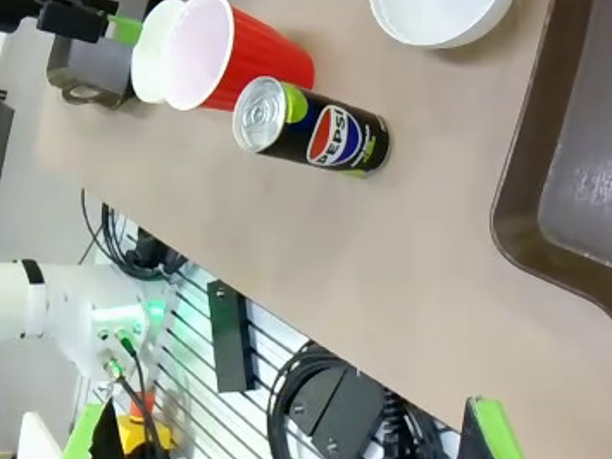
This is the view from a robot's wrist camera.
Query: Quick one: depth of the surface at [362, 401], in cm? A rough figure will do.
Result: 64 cm
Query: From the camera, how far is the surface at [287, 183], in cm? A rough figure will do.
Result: 55 cm
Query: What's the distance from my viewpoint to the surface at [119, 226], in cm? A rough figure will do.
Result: 97 cm
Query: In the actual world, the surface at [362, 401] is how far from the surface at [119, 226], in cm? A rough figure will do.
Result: 52 cm
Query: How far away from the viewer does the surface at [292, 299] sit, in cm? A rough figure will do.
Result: 54 cm
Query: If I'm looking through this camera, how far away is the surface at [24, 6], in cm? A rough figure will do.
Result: 51 cm
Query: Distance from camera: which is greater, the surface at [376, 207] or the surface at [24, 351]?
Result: The surface at [24, 351]
